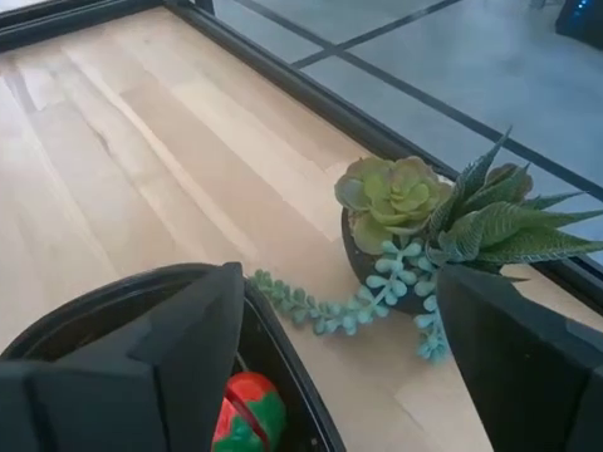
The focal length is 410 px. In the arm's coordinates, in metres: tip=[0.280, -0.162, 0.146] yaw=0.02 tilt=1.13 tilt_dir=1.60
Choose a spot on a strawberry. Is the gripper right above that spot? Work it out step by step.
Strawberry: at (245, 409)
Spot straight below the gripper: (331, 431)
Error right in the image ~ -0.041 m
Error up in the image ~ 0.011 m
Image right, in the arm's axes = (cos(yaw), sin(yaw)) = (cos(0.02), sin(0.02)) = (1.000, 0.020)
Image up, in the arm's axes = (-sin(yaw), cos(yaw)) = (-0.020, 1.000)
Move = error right * image right + error up * image up = -0.041 * (1.000, 0.020) + 0.011 * (-0.020, 1.000) = (-0.041, 0.010) m
Goal = tip + move = (0.280, -0.162) + (-0.041, 0.010) = (0.239, -0.152) m
Length of the move = sqrt((-0.041)**2 + 0.010**2) = 0.042 m
Lined up (within 0.02 m)? 0.042 >= 0.02, so no
